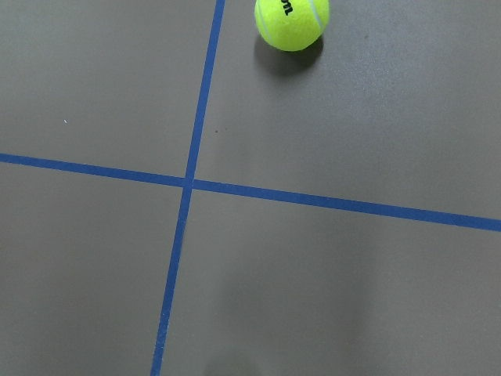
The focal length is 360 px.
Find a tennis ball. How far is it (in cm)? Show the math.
Position in the image: (290, 25)
Endpoints: (256, 25), (326, 25)
Span in the image = 326 − 256 = 70 px
Real span ≈ 6.4 cm
Depth = focal length × real span / span in the image = 360 × 6.4 / 70 = 32.9 cm
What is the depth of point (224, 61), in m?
0.382
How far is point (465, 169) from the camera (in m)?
0.325
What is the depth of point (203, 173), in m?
0.373
